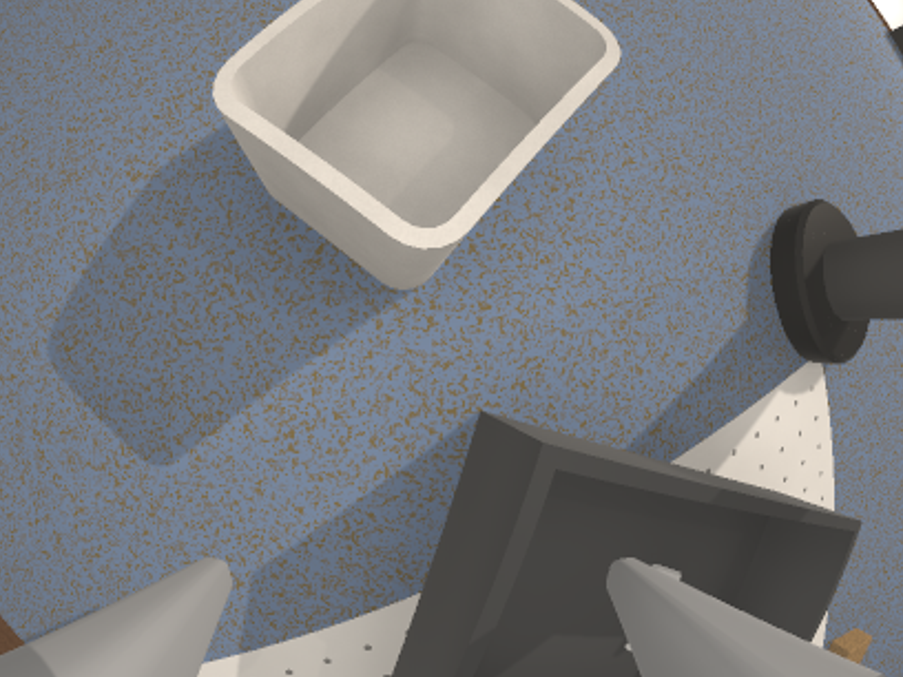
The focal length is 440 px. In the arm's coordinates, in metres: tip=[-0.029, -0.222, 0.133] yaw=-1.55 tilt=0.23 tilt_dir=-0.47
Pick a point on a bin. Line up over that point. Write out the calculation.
Bin: pixel (561, 618)
Spot straight below the gripper: (400, 502)
Offset right in the picture ≈ 0.067 m
Offset up in the picture ≈ -0.057 m
Picture right, in the arm's axes = (cos(yaw), sin(yaw)) = (cos(-1.55), sin(-1.55)) = (0.021, -1.000)
Picture up, in the arm's axes = (-sin(yaw), cos(yaw)) = (1.000, 0.021)
Move = offset right × picture right + offset up × picture up = 0.067 × (0.021, -1.000) + (-0.057) × (1.000, 0.021) = (-0.056, -0.068) m
New position = tip + move = (-0.029, -0.222) + (-0.056, -0.068) = (-0.085, -0.290) m
Distance to move = √((-0.056)² + (-0.068)²) = 0.088 m
Lined up before the move (within 0.02 m)? 0.088 ≥ 0.02, so no
